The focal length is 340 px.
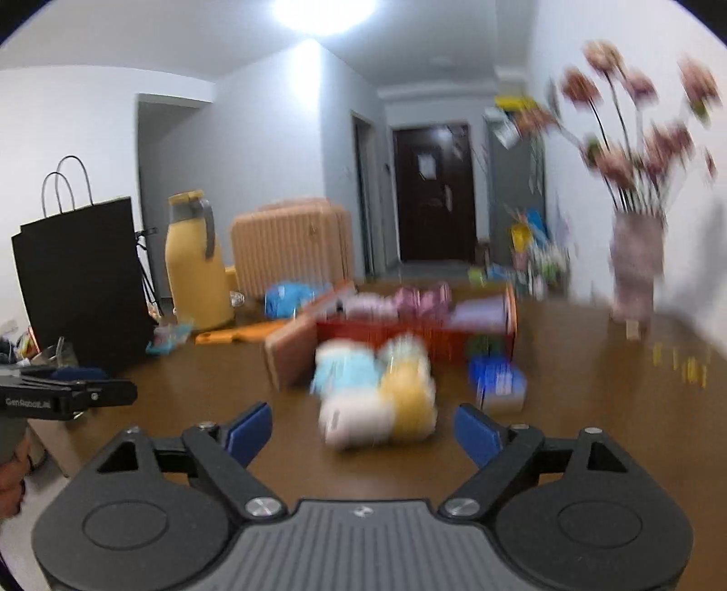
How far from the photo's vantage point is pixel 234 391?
45.9 centimetres

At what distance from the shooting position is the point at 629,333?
504 millimetres

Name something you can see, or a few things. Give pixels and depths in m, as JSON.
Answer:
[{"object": "red box", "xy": [447, 343], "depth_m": 0.451}]

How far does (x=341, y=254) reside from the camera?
816 mm

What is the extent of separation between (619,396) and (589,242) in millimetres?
1504

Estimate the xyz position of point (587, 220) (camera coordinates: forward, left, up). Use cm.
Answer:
(147.0, -120.0, 58.1)

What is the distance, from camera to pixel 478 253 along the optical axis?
4.641 metres

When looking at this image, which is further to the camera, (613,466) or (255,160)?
(255,160)

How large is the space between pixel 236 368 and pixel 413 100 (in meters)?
5.070

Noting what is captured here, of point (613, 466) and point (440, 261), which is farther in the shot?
point (440, 261)

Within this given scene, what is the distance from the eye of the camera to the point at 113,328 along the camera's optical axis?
0.538 m

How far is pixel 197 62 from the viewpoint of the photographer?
2282 millimetres

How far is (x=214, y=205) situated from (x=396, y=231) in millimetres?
2718

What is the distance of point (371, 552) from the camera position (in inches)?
1.76

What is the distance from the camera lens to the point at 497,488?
6.2cm

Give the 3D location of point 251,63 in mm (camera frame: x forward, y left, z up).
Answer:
(2611, 1193, 2799)

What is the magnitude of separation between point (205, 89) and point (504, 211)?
3492mm

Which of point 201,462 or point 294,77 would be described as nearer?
point 201,462
